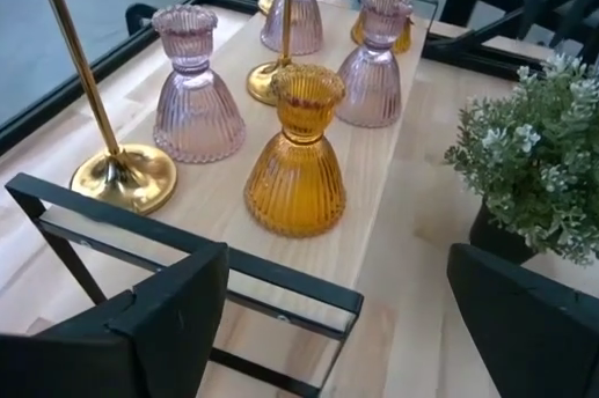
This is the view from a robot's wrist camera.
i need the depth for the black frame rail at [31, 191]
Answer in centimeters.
20.8cm
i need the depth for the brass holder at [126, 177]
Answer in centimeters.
24.1cm
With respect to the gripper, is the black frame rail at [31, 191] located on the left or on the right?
left
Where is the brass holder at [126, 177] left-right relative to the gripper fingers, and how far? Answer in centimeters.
left: 12.7cm
